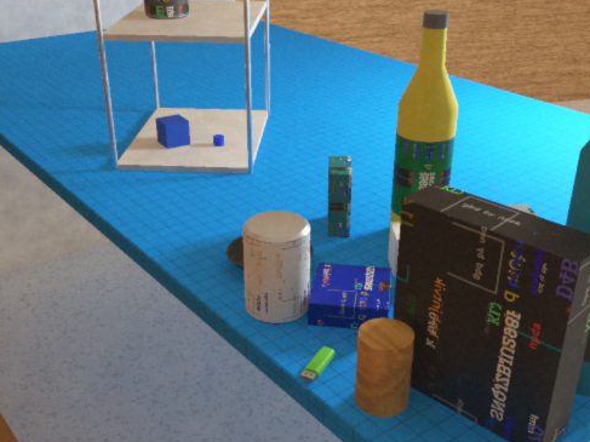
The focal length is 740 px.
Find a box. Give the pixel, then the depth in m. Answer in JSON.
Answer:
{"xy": [348, 296], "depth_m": 0.822}

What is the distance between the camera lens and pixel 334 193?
0.99 metres

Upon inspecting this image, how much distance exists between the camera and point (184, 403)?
1.75m

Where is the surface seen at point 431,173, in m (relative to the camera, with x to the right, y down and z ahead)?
(0.175, -0.060, 0.942)

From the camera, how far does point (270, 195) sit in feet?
3.74

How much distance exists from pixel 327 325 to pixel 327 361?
0.07 metres

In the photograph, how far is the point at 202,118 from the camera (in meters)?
1.45

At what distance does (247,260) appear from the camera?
2.637 feet

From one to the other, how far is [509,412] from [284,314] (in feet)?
0.89

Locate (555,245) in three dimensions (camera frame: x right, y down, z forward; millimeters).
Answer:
(205, 19, 576)

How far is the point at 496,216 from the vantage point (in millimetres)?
623

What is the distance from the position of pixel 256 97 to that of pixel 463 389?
3.434 ft

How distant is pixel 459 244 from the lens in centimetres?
62.6

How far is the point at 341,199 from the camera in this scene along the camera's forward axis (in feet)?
3.25

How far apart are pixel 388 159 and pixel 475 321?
66.8cm

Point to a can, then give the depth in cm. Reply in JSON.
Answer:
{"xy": [276, 267], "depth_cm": 78.7}
